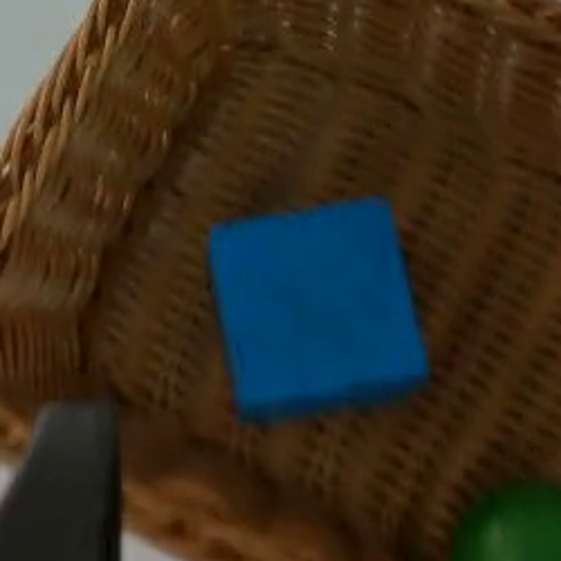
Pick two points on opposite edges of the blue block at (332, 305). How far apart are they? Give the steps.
Actual size ≈ 5.0 cm
Endpoints: (223, 327), (410, 291)
Size in pixels = √((410 − 223)² + (327 − 291)²) = 190 px
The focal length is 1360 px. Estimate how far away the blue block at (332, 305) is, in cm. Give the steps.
Depth = focal length × actual size / size in pixels = 1360 × 5.0 / 190 = 35.8 cm
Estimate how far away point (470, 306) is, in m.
0.413
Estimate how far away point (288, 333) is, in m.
0.358
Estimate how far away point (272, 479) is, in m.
0.398
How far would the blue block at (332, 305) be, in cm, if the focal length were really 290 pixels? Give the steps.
Depth = focal length × actual size / size in pixels = 290 × 5.0 / 190 = 7.6 cm
